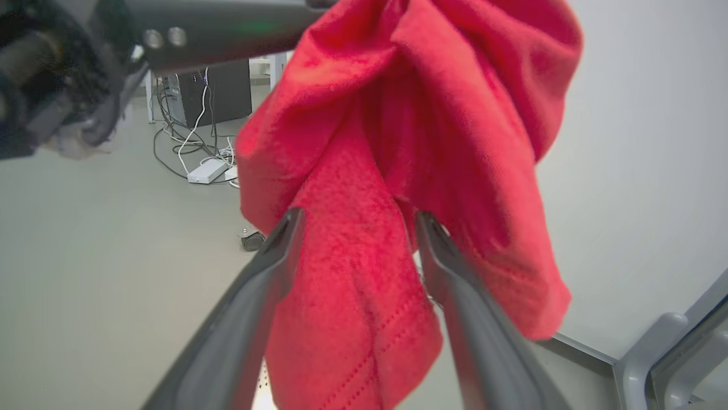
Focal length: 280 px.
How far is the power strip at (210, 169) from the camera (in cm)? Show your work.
Real size ≈ 17.0 cm
Endpoints: (192, 183), (223, 161)
Size in pixels = √((223 - 192)² + (183 - 161)²) = 38 px
Depth = focal length · real size / size in pixels = 280 · 17.0 / 38 = 125.3 cm
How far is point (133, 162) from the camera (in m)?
1.24
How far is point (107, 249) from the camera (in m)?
0.77
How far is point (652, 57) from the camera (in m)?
0.38
